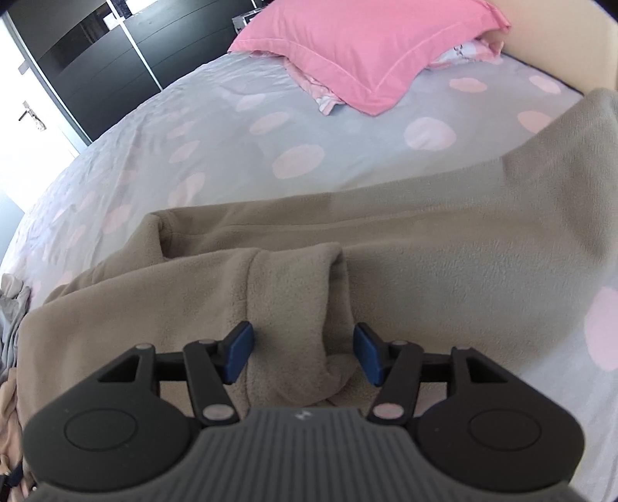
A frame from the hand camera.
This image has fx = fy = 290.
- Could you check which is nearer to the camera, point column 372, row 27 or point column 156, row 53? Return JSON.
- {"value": "point column 372, row 27"}
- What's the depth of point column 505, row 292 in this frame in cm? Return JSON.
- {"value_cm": 15}
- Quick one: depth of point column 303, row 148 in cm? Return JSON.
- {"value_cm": 38}
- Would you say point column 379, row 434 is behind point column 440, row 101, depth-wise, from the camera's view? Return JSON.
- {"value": false}
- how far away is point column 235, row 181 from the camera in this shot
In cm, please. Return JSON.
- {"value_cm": 39}
